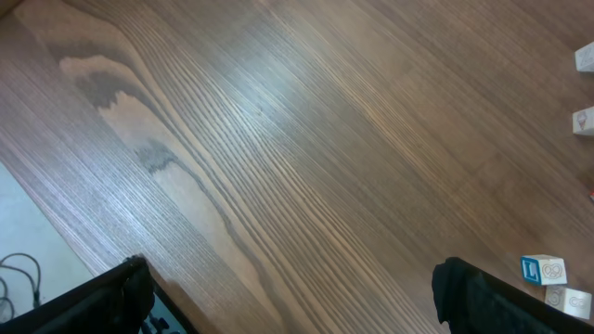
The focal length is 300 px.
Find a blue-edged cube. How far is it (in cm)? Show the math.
Location: (543, 267)
Edges: (542, 254), (544, 285)
Apparent size = sqrt((544 - 542)^2 + (285 - 254)^2) = 31 px
Real size ≈ 3.5 cm
Depth = focal length * real size / apparent size = 300 * 3.5 / 31 = 33.9 cm
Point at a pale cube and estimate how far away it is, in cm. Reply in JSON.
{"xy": [568, 300], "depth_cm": 35.4}
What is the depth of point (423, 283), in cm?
38.6
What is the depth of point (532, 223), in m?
0.40
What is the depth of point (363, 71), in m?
0.42
